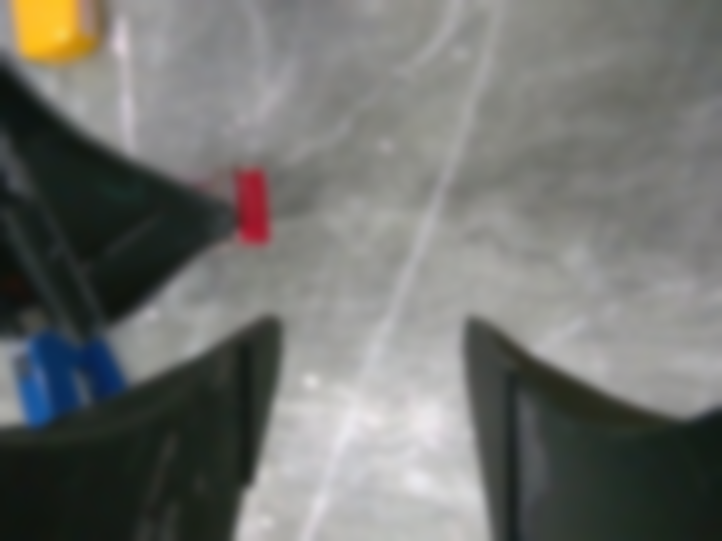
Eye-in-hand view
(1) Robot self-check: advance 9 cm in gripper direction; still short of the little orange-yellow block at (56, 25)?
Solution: yes
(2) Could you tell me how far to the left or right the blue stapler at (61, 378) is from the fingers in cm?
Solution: 18.5 cm to the left
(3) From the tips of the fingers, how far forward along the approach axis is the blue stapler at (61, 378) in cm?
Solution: about 5.0 cm
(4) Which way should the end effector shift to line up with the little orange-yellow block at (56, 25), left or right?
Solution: left
